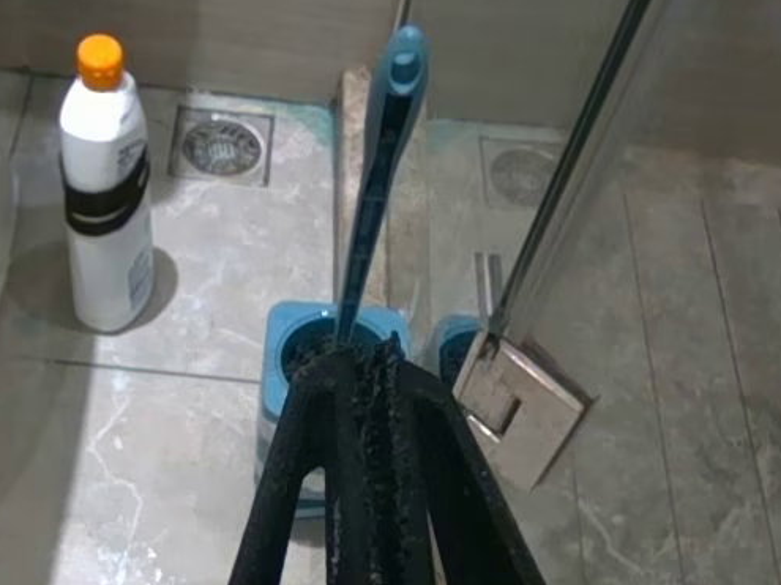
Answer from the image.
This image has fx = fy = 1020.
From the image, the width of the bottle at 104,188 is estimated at 6.8 centimeters.
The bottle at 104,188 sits 75.5 centimeters from the camera.
